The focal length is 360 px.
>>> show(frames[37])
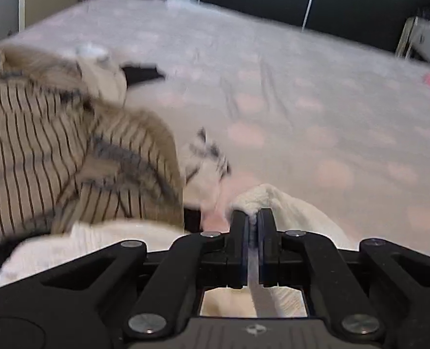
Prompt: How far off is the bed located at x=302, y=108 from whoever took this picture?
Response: Roughly 83.1 cm

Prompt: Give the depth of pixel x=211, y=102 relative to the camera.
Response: Roughly 77.0 cm

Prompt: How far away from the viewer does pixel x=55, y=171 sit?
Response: Roughly 35.8 cm

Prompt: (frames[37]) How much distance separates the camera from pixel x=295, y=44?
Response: Roughly 123.6 cm

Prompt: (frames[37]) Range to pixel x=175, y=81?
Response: Roughly 83.0 cm

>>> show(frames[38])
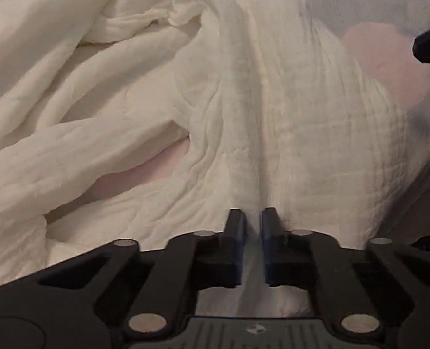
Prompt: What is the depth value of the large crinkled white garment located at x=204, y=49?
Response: Roughly 18.8 cm

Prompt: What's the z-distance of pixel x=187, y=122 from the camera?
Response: Roughly 18.6 cm

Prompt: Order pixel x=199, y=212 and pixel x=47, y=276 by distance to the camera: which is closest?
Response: Pixel x=47, y=276

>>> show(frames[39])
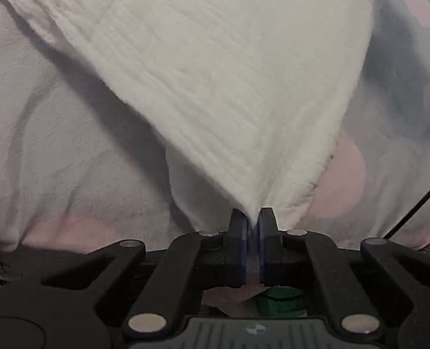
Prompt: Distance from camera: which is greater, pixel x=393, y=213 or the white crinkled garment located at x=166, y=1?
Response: Pixel x=393, y=213

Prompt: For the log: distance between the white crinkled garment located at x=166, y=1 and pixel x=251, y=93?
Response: Roughly 7.2 cm

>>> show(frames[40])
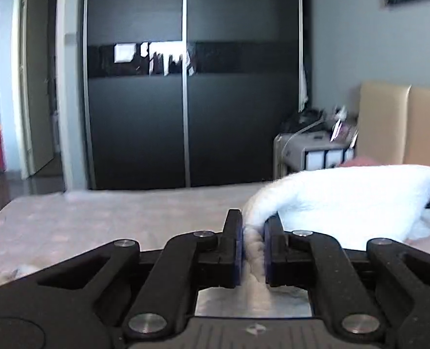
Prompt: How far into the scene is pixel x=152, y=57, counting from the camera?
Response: Roughly 254.4 cm

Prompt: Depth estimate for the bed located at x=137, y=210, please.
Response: Roughly 158.9 cm

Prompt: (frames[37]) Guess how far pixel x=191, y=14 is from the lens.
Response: Roughly 133.0 cm

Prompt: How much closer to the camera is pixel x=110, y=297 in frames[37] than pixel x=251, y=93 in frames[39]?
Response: 10.6 cm

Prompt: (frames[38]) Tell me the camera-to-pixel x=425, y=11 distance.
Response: Roughly 22.7 cm

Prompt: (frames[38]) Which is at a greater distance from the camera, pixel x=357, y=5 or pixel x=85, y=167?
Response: Pixel x=357, y=5

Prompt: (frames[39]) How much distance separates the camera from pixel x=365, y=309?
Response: Roughly 6.4 cm

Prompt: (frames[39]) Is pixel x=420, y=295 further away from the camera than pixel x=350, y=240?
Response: No

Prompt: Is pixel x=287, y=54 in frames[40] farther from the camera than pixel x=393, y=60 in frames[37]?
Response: Yes

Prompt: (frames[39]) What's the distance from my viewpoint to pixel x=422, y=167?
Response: Roughly 30.9 cm

